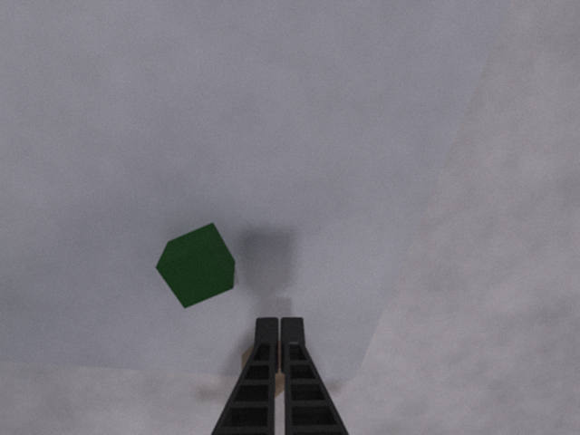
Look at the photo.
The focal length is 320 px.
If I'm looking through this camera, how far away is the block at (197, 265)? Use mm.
Depth: 164 millimeters.
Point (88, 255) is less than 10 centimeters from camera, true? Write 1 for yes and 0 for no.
0
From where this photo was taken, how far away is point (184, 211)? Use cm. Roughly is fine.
I'd estimate 18 centimeters.
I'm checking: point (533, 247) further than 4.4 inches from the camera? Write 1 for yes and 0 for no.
1
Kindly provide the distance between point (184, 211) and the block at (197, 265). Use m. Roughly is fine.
I'd say 0.04 meters.
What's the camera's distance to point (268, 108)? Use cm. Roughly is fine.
About 17 centimeters.
